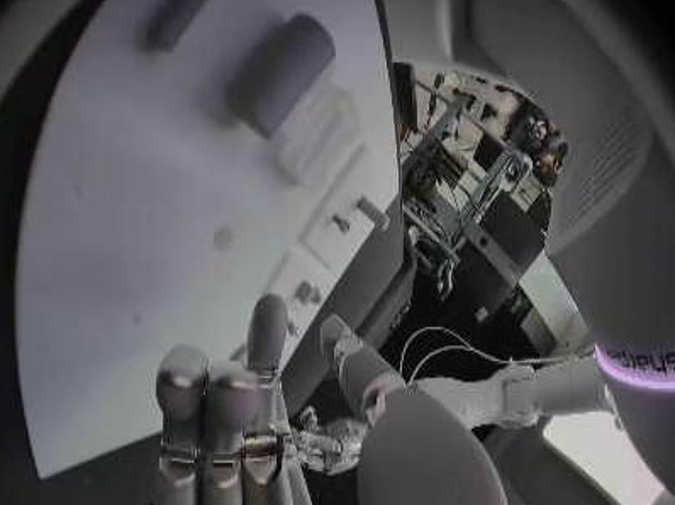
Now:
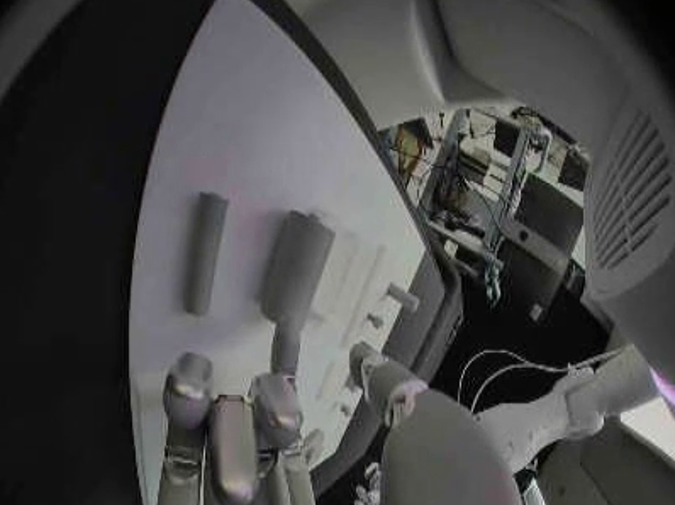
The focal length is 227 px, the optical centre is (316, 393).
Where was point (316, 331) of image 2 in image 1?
[278, 193]
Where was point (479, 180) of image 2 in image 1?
[452, 181]
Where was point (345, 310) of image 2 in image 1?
[313, 190]
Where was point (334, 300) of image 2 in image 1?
[307, 167]
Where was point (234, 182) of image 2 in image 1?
out of view
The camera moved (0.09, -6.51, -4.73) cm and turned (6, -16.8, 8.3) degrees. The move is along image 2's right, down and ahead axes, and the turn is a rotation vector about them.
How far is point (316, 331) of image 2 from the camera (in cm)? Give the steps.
Same point in image 1: (278, 193)
Lens distortion: too large to triangulate
Estimated depth ≈ 22.5 cm
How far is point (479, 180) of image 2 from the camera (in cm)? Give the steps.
Same point in image 1: (452, 181)
Lens distortion: too large to triangulate
Estimated depth ≈ 83.0 cm
